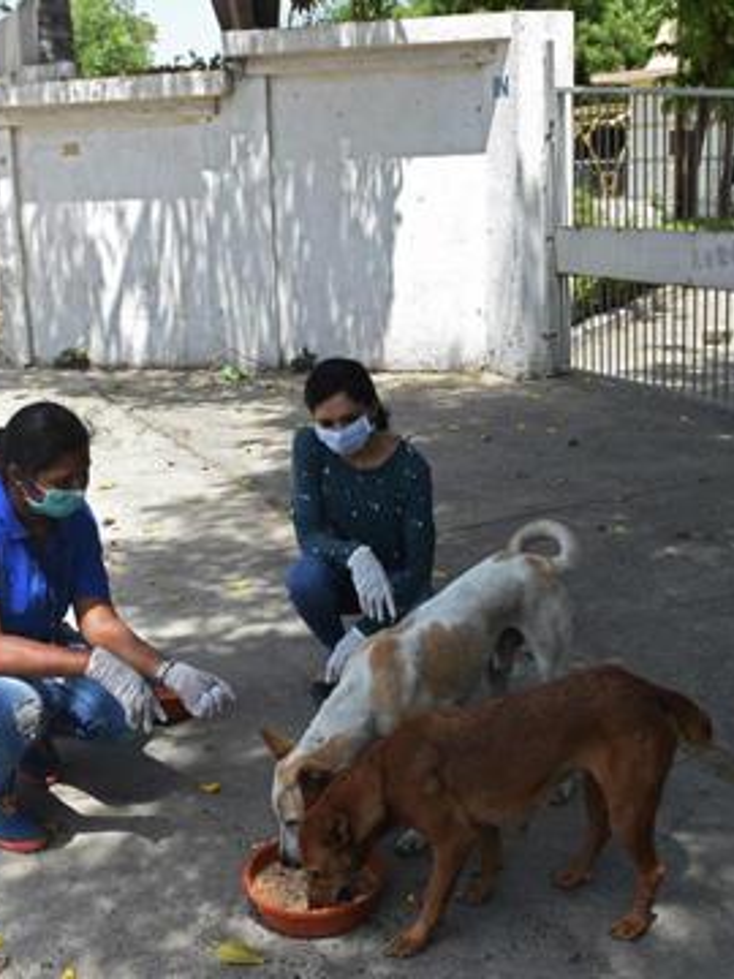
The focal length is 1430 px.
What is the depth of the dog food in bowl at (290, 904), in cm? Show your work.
Edges: (240, 881), (378, 902)
Real size ~ 33.1 cm
Size in the image = sqrt((378 - 240)**2 + (902 - 881)**2) = 140 px
Distance from the camera = focal length * real size / size in the image = 1430 * 33.1 / 140 = 338.1 cm
